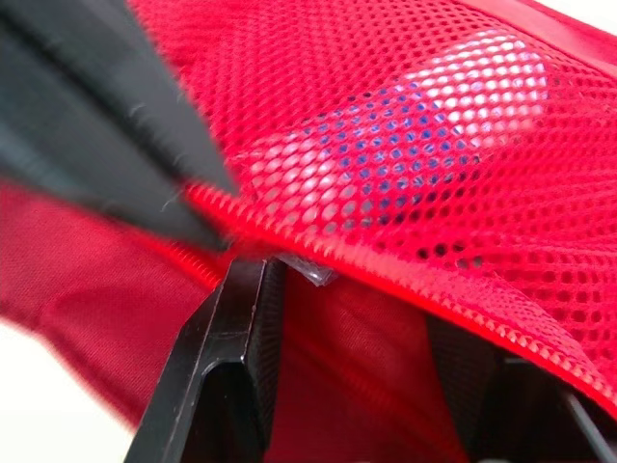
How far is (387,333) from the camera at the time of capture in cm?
9.1

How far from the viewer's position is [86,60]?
6.0cm

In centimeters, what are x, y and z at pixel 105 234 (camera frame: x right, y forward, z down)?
(-5.5, 10.3, 0.1)

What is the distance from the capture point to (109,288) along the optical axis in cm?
9.7

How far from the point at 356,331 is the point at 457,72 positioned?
0.237 feet

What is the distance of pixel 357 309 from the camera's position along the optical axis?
92 mm

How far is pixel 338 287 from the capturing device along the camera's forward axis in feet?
0.31

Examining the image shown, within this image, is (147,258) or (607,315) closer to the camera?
(607,315)

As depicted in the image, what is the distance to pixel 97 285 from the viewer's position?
0.320ft

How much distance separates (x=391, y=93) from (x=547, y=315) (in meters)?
0.06

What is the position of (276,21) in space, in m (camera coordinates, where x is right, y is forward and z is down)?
(-0.009, 0.110, -0.062)

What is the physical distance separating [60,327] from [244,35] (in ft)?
0.30

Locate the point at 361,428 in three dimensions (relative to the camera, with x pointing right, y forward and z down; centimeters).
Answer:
(1.2, 8.3, 4.5)

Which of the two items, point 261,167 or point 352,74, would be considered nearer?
point 261,167

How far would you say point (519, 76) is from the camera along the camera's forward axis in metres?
0.10

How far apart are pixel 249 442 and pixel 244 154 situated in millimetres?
55

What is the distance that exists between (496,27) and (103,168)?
0.377ft

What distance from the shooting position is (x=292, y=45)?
0.342ft

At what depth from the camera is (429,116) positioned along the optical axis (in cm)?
8.9

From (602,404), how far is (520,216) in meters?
0.04

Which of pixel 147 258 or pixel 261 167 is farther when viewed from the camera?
pixel 147 258
